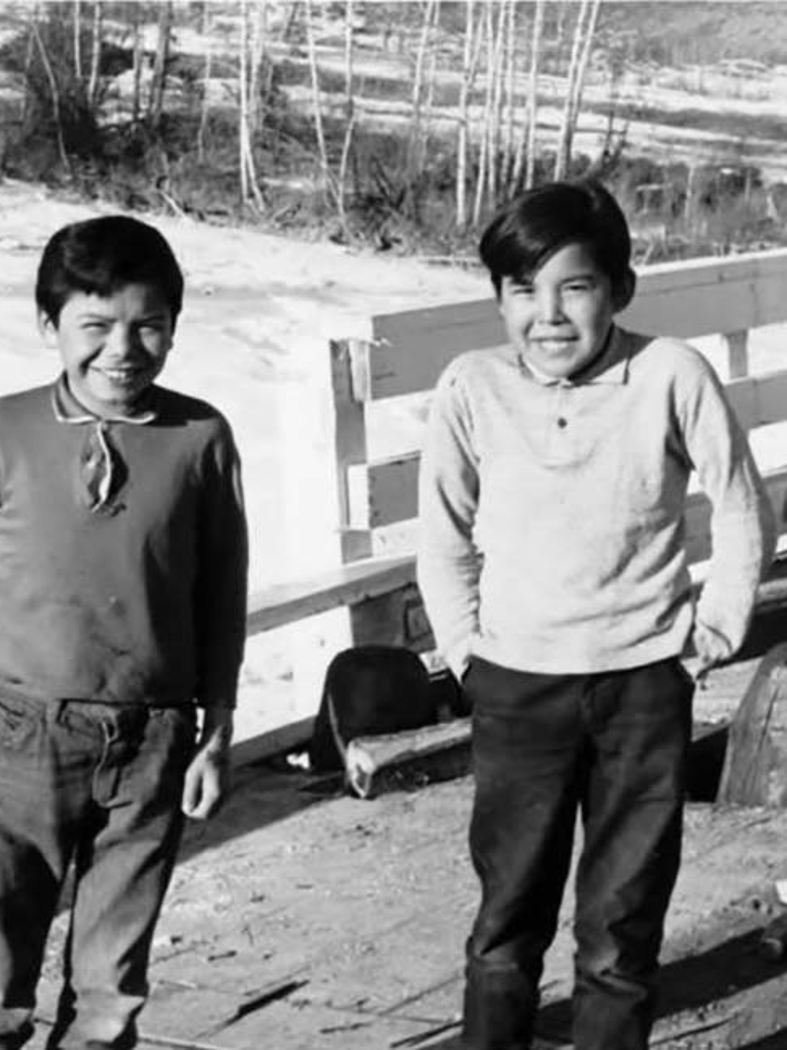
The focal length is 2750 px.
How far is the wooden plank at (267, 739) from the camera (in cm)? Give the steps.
Opposite edges: (231, 755), (313, 729)
True size ≈ 21.1 cm
Size in pixels = √((313 - 231)² + (755 - 729)²) = 86 px
Depth = focal length · true size / size in pixels = 2750 · 21.1 / 86 = 674.7 cm
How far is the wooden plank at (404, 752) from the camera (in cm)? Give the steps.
Opposite edges: (348, 786), (468, 718)
True size ≈ 31.3 cm
Size in pixels = √((468 - 348)² + (786 - 718)²) = 138 px
Depth = focal length · true size / size in pixels = 2750 · 31.3 / 138 = 623.7 cm
